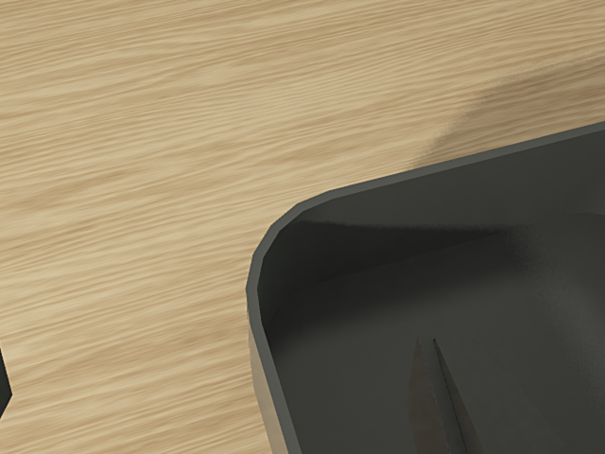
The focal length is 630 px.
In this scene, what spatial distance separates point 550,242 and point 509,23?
15.3cm

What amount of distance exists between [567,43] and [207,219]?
0.798 ft

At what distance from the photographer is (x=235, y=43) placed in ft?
1.216

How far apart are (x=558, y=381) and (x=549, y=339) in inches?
0.76

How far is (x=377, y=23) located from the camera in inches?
15.15

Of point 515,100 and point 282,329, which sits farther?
point 515,100

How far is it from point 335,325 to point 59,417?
4.89 inches

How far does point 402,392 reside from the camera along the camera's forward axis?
0.899ft

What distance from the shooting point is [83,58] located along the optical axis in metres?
0.360

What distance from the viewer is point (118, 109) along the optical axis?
343 millimetres

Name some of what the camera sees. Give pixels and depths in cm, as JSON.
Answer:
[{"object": "bin", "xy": [497, 270], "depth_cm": 30.5}]

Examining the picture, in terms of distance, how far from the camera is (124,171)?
324mm

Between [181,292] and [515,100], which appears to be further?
[515,100]

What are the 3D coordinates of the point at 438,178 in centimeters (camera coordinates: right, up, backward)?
(5.2, 1.9, -24.3)

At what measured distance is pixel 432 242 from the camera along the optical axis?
0.298 metres

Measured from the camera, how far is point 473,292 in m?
0.298

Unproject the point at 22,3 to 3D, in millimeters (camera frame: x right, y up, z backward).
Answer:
(-169, 135, -378)

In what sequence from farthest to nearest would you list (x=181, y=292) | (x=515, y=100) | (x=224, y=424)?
1. (x=515, y=100)
2. (x=181, y=292)
3. (x=224, y=424)
